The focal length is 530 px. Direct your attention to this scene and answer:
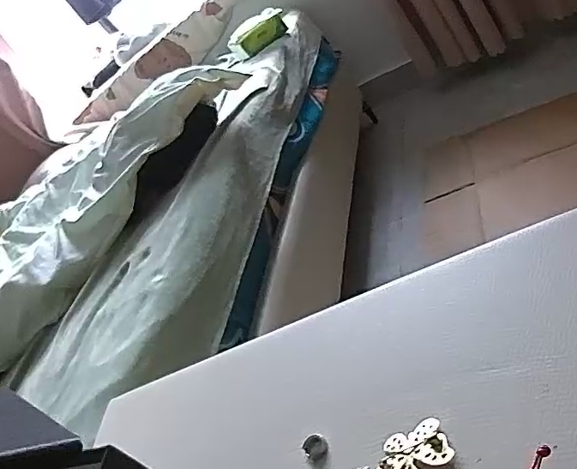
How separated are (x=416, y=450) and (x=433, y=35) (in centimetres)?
150.6

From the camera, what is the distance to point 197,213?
72.2 centimetres

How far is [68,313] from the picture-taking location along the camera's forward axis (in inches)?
29.14

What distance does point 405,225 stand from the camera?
1176 millimetres

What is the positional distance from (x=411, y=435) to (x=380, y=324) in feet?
0.263

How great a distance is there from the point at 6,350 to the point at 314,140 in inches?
29.15

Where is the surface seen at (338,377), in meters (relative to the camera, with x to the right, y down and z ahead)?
(0.026, 0.077, 0.276)

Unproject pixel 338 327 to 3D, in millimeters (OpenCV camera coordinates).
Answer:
(29, 55, 306)

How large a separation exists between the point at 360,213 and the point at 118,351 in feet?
2.914

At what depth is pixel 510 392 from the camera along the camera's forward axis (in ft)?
0.647

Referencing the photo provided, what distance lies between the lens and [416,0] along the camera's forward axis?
55.98 inches

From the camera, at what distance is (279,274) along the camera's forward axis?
0.808 metres

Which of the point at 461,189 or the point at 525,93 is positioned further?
the point at 525,93

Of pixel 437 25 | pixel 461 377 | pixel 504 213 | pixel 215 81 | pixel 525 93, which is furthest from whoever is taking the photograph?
pixel 437 25

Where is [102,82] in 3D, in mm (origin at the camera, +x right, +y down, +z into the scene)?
(-887, -759, 2352)

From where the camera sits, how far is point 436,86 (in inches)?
64.58

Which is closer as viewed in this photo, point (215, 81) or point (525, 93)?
point (215, 81)

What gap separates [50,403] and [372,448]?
48.1cm

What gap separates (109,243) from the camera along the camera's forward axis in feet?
2.644

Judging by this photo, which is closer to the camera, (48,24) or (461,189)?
(461,189)

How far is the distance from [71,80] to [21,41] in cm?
39.4

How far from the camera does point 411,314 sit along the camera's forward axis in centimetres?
27.2

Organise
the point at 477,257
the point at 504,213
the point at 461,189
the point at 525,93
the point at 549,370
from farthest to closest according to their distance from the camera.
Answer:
the point at 525,93 > the point at 461,189 > the point at 504,213 > the point at 477,257 > the point at 549,370
